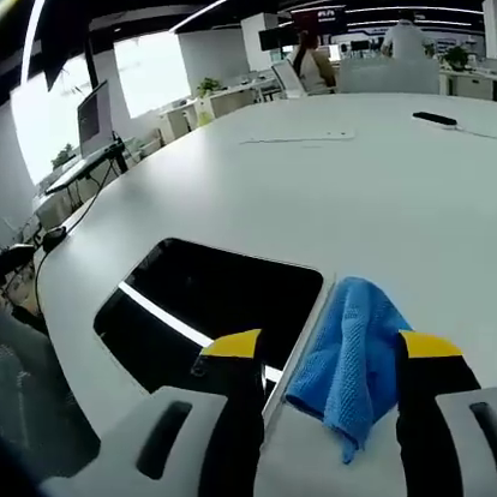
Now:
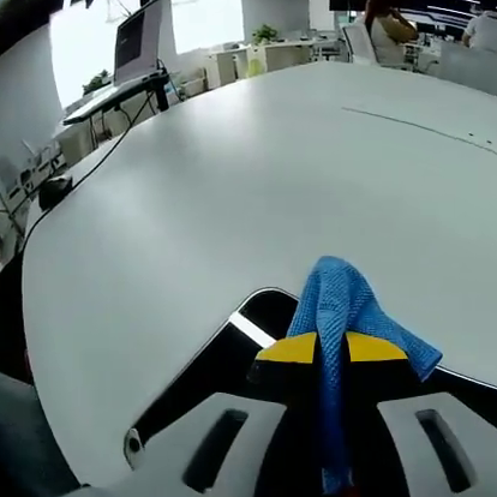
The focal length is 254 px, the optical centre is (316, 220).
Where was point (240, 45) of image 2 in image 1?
[187, 100]
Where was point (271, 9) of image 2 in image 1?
[211, 58]
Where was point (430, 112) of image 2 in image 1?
[308, 126]
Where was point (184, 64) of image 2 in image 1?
[139, 127]
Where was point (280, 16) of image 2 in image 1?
[220, 64]
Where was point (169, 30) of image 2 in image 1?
[121, 98]
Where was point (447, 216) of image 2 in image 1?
[274, 187]
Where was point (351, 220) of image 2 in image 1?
[216, 203]
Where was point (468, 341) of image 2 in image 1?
[259, 240]
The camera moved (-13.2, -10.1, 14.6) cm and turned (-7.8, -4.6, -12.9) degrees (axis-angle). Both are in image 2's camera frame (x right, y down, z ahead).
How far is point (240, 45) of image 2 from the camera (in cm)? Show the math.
Same point in image 1: (187, 100)
Lens distortion: too large to triangulate
Depth ≈ 375.3 cm
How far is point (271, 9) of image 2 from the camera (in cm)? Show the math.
Same point in image 1: (211, 58)
Lens distortion: too large to triangulate
Depth ≈ 424.7 cm
